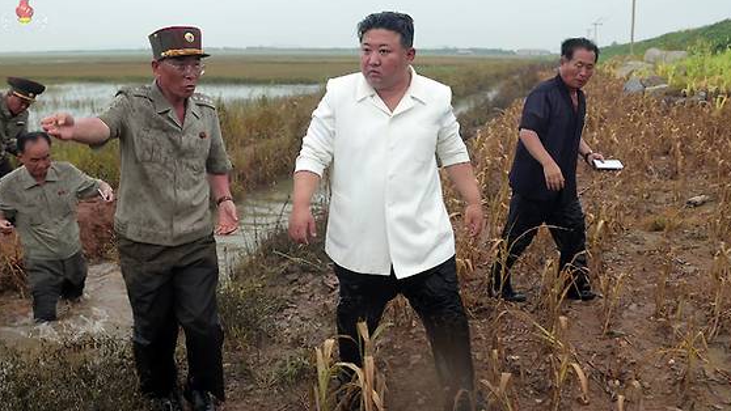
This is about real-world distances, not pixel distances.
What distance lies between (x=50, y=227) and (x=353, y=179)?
274cm

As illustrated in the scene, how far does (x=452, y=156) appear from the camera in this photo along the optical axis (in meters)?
2.75

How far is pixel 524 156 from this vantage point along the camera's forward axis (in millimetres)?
3811

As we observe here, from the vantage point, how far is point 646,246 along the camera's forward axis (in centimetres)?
490

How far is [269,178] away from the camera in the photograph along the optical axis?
30.8 feet

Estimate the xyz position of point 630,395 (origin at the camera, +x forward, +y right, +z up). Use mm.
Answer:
(2916, 1260, -905)

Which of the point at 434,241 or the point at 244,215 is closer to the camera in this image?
the point at 434,241

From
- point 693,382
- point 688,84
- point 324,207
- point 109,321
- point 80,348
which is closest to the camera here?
point 693,382

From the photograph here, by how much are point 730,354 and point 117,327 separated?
13.3 feet

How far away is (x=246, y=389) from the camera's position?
11.0 ft

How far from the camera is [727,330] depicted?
134 inches

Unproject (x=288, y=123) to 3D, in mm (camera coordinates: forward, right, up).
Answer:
(12360, -1506, 1612)

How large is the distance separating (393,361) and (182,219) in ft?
4.77

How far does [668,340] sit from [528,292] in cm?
103

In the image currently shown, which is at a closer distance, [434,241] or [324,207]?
[434,241]

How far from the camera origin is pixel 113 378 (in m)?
3.15

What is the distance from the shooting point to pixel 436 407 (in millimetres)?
2975

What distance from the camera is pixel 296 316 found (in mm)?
4335

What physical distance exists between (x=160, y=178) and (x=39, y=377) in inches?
52.3

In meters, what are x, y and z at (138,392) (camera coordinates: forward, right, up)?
(3.00, -1.08, -0.89)

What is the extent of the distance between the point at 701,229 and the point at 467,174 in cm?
322

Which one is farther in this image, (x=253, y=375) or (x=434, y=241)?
(x=253, y=375)

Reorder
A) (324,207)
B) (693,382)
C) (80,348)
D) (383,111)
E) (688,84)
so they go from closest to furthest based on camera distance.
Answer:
(383,111) → (693,382) → (80,348) → (324,207) → (688,84)
